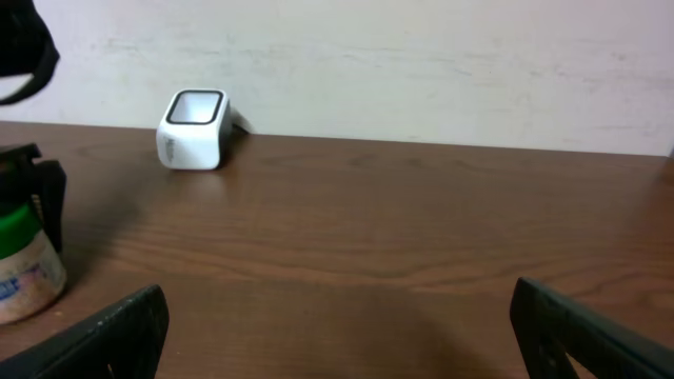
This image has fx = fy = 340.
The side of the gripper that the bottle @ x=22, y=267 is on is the left.
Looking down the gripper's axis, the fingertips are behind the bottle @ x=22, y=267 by 135 millimeters.
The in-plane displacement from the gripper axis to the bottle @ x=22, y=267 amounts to 237 millimeters left and 90 millimeters down.
